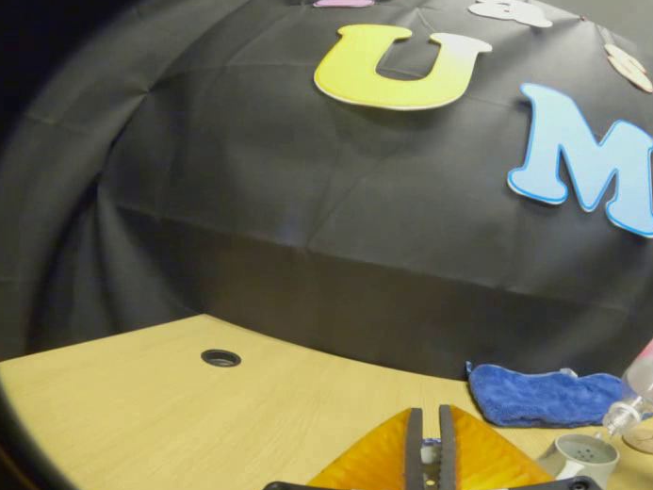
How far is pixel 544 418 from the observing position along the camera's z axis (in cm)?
24.1

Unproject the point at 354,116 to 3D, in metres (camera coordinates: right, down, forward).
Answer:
(0.033, -0.264, 0.501)

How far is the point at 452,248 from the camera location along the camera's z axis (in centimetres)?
45.6

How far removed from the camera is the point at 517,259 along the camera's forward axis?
426mm

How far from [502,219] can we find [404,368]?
343 millimetres

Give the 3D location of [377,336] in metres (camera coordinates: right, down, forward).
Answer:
(0.080, 0.175, 0.478)

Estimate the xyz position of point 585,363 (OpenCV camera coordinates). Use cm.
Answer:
(47.4, 25.2, 36.6)

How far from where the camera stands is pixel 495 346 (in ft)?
1.389

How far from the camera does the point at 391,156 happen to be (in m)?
0.496

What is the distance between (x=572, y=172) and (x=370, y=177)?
386mm

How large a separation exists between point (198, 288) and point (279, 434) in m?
0.405

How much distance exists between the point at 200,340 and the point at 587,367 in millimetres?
705

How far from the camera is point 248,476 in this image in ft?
0.519

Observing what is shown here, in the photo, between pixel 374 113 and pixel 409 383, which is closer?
pixel 409 383

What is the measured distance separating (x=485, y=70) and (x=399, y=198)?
413mm

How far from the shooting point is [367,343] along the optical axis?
0.482 metres

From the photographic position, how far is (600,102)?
1.342ft

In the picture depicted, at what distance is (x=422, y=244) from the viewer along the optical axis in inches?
18.37

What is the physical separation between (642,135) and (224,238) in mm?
947

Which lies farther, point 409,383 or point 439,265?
point 439,265

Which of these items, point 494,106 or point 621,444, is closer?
point 621,444
